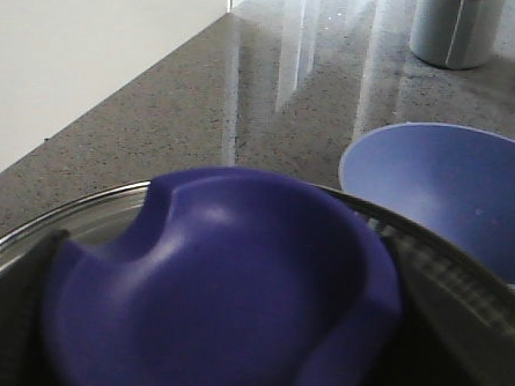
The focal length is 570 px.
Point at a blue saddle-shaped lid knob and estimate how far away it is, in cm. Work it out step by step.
Pixel: (245, 295)
Opposite edges: (45, 289), (398, 289)
Size in pixels = 398 - 45 = 353 px
True size ≈ 5.7 cm
Distance = focal length * true size / size in pixels = 570 * 5.7 / 353 = 9.2 cm
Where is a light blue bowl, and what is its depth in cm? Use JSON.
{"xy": [498, 198], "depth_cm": 39.3}
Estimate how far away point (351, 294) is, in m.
0.094
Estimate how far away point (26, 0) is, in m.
0.417
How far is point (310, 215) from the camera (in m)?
0.106
